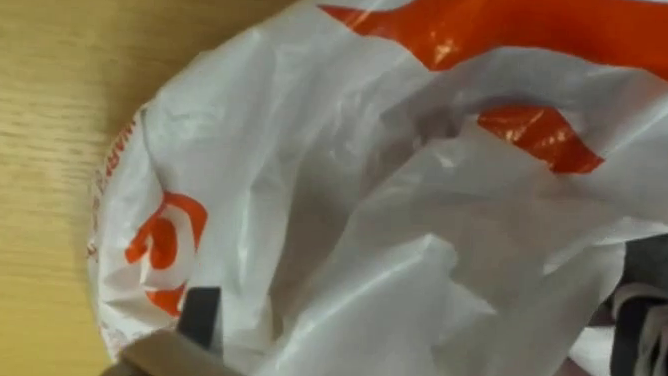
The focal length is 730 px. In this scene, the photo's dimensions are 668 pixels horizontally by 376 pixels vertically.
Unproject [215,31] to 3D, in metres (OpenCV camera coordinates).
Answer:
(-0.031, -0.041, 0.191)

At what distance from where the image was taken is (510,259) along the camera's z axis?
6.90 inches

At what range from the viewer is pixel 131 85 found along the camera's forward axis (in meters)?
0.199

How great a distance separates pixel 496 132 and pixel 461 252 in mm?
30

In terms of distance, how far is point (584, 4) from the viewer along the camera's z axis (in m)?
0.165

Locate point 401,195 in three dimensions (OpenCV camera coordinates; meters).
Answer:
(0.016, 0.002, 0.179)

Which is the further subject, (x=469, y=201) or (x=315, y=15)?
(x=469, y=201)

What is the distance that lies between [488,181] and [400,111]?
0.027 meters

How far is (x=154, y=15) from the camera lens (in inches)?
7.35

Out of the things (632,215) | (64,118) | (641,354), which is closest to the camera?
(641,354)

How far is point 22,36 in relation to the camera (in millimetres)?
187

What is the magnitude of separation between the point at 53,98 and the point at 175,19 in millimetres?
42

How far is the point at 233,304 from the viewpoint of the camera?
185 mm

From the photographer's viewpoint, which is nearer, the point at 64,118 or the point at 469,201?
the point at 469,201

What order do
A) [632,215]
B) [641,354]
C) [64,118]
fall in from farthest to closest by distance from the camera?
[64,118] > [632,215] > [641,354]

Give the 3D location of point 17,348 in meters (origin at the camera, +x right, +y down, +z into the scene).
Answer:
(-0.116, 0.059, 0.259)

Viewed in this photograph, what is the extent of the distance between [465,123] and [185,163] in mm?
68

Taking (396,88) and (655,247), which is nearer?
(396,88)

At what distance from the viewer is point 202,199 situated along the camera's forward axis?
0.178m

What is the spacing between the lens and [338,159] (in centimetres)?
17.8

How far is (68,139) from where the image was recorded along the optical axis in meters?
0.207

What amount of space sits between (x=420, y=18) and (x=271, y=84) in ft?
0.117

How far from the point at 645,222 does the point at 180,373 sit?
118mm
